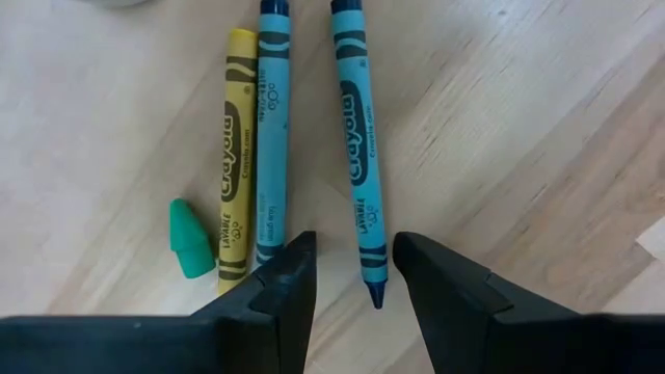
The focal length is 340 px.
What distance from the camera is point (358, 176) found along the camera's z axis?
92mm

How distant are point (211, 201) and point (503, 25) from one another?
97mm

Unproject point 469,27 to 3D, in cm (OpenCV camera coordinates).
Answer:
(3.6, -4.3, 8.8)

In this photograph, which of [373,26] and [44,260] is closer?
[373,26]

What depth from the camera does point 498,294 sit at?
64 millimetres

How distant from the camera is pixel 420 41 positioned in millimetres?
90

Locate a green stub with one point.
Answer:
[191,239]

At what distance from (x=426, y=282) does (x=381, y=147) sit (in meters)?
0.039

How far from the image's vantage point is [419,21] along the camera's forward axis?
0.089 m

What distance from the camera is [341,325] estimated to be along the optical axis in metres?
0.115

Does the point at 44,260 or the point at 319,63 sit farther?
the point at 44,260

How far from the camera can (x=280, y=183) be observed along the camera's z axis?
3.79 inches

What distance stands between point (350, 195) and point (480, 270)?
0.042 m

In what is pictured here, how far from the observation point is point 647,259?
103mm

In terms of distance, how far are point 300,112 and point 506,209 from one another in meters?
0.068

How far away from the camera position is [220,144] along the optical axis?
0.101 meters

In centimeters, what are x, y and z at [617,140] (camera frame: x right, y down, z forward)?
(8.0, -1.4, 9.4)
